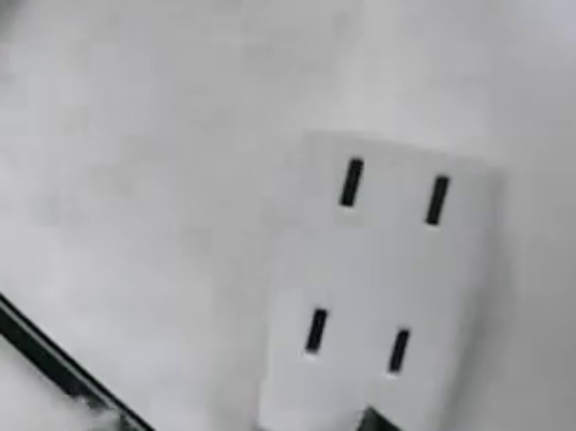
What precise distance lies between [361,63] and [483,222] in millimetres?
32

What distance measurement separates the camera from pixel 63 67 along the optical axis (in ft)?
0.483

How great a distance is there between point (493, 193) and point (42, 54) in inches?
3.07

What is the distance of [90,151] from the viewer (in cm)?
14.7

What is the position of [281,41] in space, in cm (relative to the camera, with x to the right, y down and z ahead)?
(-0.1, -2.8, 14.4)

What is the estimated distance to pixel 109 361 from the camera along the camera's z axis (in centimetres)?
14.8

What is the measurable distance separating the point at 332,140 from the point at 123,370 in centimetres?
5.3

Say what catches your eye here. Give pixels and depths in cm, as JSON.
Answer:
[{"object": "white outlet block", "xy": [382, 298], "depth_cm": 13.7}]

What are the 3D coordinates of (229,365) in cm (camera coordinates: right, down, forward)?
(-1.0, 2.6, 14.6)

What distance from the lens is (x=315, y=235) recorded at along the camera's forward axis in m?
0.139

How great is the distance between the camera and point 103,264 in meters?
0.147

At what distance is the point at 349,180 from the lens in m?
0.139

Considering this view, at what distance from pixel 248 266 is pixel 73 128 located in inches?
1.52

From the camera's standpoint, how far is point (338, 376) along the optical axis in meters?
0.138

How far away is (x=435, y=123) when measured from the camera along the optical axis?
14.2cm
